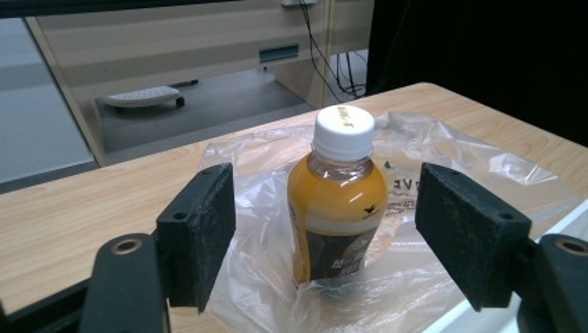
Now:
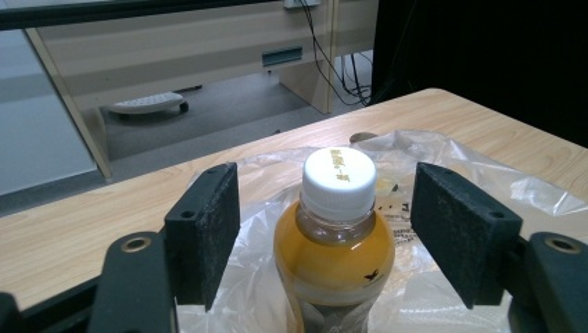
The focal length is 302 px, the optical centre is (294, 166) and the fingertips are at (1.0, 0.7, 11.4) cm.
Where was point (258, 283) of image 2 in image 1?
[269, 232]
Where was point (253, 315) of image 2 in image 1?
[266, 257]
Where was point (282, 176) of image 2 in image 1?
[285, 153]
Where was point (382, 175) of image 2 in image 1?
[377, 150]
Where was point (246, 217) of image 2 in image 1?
[254, 185]
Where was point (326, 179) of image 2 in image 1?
[335, 126]
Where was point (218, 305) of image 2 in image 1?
[233, 250]
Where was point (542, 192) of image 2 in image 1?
[517, 165]
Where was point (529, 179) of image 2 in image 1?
[506, 155]
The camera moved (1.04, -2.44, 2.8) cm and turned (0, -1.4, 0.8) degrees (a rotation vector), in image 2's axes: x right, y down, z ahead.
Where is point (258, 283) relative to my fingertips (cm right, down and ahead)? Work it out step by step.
In image 1: (269, 232)
Lens distortion: small
Without the rotation = (269, 232) rotated by (0, 1.4, -0.8) degrees = (277, 232)
Parallax in y = 232 - 283 = -51 px
Pixels from centre = 232 - 166 = 66 px
Depth = (focal length · move down - pixels from centre · move ahead) / parallax = (302 · (-2.44) - 66 · 2.8) / (-51) = (-736.88 - 184.8) / (-51) = -921.68 / (-51) = 18.1 cm
Right of the camera = (x - centre x) · depth / focal length = (258 - 294) · 18.1 / 302 = -2.2 cm
Down from the camera = (y - centre y) · depth / focal length = (283 - 166) · 18.1 / 302 = 7.0 cm
From the fingertips = (right, down, depth) - fingertips = (-2.2, 7.0, 18.1) - (1.0, 0.7, 11.4) = (-3.2, 6.3, 6.7) cm
Between the fingers? no
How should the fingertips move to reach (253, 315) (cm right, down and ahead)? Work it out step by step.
In image 1: (266, 257)
Lens distortion: small
Without the rotation = (266, 257) rotated by (0, 1.4, -0.8) degrees = (275, 257)
Parallax in y = 257 - 315 = -58 px
Pixels from centre = 257 - 166 = 91 px
Depth = (focal length · move down - pixels from centre · move ahead) / parallax = (302 · (-2.44) - 91 · 2.8) / (-58) = (-736.88 - 254.8) / (-58) = -991.68 / (-58) = 17.1 cm
Right of the camera = (x - centre x) · depth / focal length = (253 - 294) · 17.1 / 302 = -2.3 cm
Down from the camera = (y - centre y) · depth / focal length = (315 - 166) · 17.1 / 302 = 8.4 cm
From the fingertips = (right, down, depth) - fingertips = (-2.3, 8.4, 17.1) - (1.0, 0.7, 11.4) = (-3.3, 7.7, 5.7) cm
Between the fingers? no
